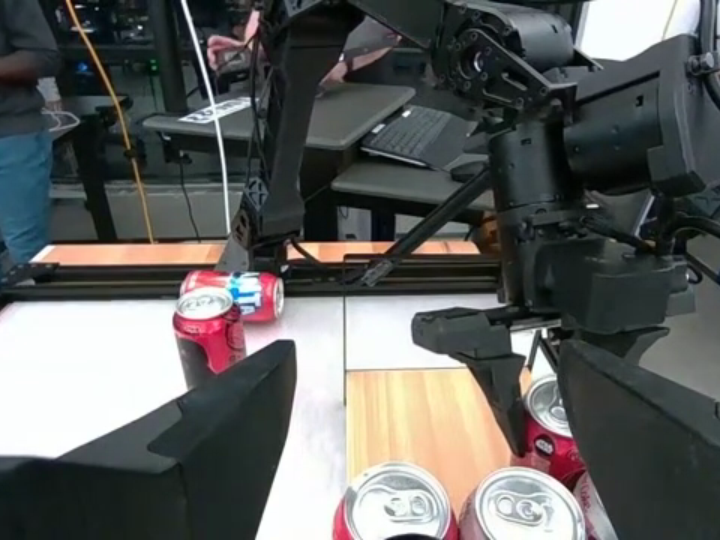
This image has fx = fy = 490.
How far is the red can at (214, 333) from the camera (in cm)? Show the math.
Actual size ≈ 6.2 cm
Edges: (177, 342), (242, 327)
Size in pixels = √((242 - 177)² + (342 - 327)²) = 67 px
Distance = focal length × actual size / size in pixels = 490 × 6.2 / 67 = 45.3 cm
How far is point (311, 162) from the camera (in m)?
0.955
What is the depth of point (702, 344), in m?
1.951
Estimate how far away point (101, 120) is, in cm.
201.5
